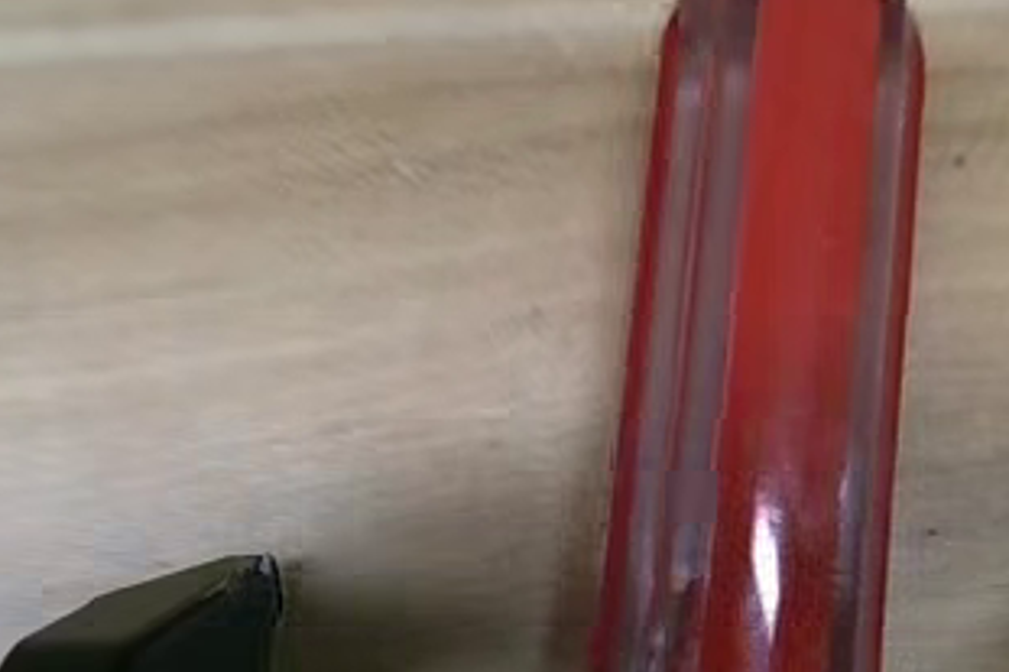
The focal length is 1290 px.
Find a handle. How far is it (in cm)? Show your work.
Location: (751, 475)
Edges: (600, 591), (885, 615)
Size in the image = √((885 − 600)² + (615 − 591)²) = 286 px
True size ≈ 2.2 cm
Depth = focal length × true size / size in the image = 1290 × 2.2 / 286 = 9.9 cm
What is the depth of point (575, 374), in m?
0.112
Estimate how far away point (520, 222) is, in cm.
11.4
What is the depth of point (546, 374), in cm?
11.2
